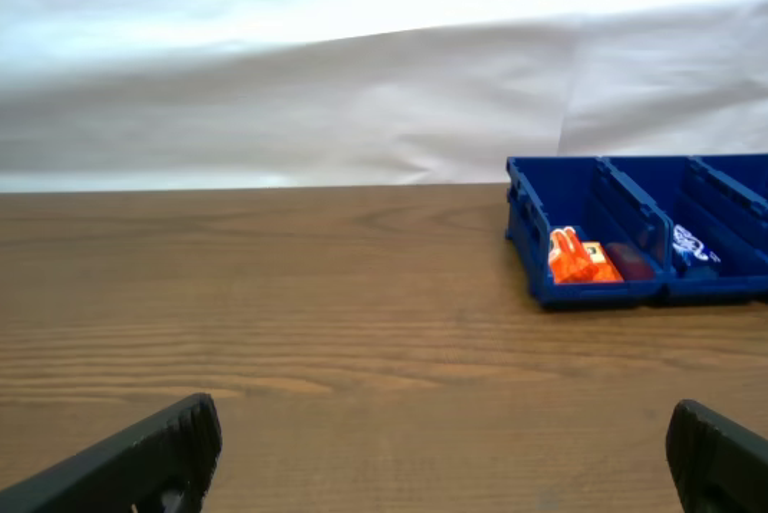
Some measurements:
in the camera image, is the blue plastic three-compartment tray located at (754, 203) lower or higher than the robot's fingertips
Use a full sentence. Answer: The blue plastic three-compartment tray located at (754, 203) is higher in the camera image.
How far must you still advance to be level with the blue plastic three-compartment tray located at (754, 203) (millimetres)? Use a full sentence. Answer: In the gripper's forward direction, the gap from the tips to the blue plastic three-compartment tray located at (754, 203) measures 313 mm.
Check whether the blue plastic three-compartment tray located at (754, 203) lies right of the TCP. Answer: yes
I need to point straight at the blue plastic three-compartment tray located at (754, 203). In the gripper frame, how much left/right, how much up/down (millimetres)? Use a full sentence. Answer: In gripper coordinates, pointing the fingers straight at the blue plastic three-compartment tray located at (754, 203) calls for a shift of 250 mm to the right and 60 mm down.
